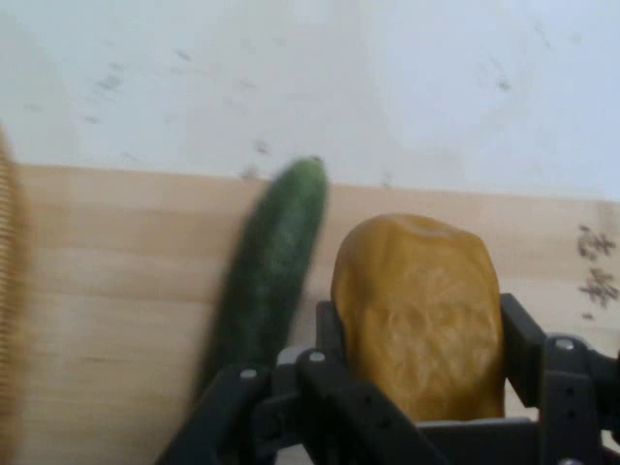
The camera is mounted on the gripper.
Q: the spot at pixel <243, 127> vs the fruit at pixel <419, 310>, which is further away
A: spot at pixel <243, 127>
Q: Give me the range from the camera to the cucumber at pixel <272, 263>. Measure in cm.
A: 28.3
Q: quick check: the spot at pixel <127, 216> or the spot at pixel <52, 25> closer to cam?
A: spot at pixel <127, 216>
